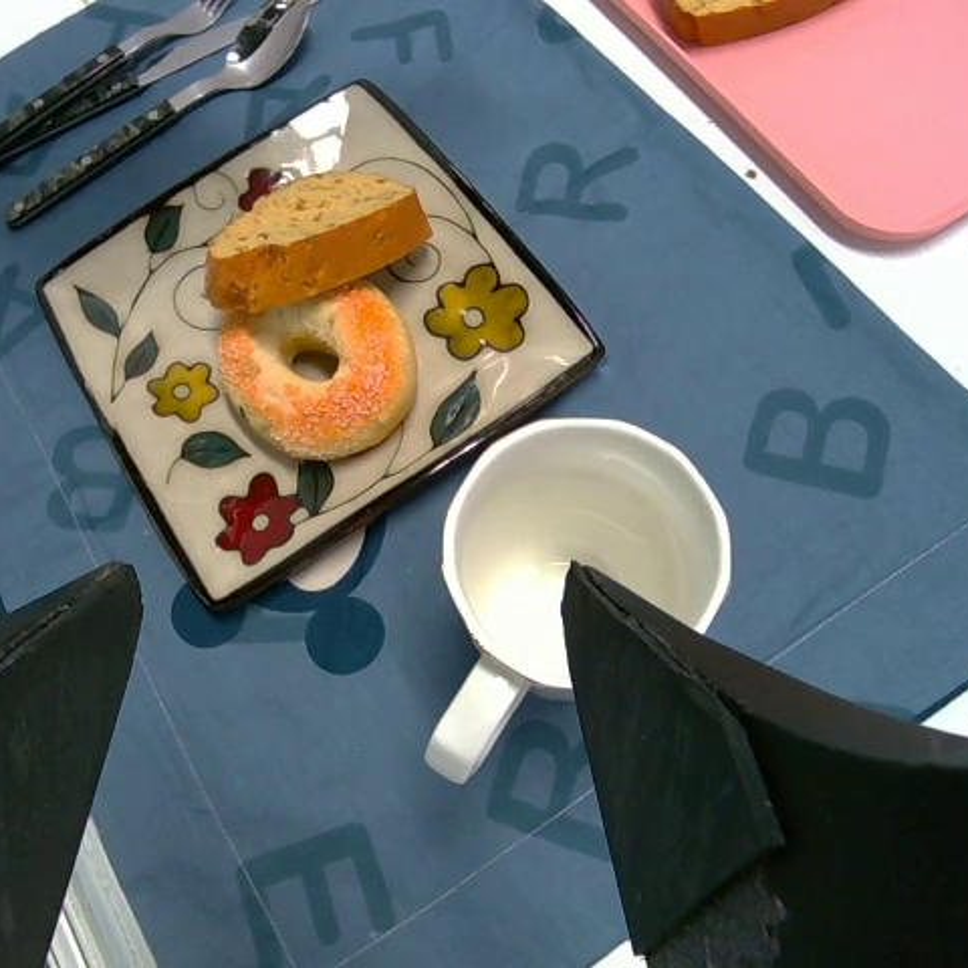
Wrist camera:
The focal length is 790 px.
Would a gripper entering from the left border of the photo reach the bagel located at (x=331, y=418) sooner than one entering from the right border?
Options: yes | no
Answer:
yes
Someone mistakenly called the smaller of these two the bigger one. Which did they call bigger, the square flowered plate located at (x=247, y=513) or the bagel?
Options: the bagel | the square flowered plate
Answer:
the bagel
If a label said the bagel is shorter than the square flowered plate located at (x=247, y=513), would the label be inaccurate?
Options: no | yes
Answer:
no
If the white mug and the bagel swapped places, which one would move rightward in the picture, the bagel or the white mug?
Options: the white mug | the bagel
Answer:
the bagel
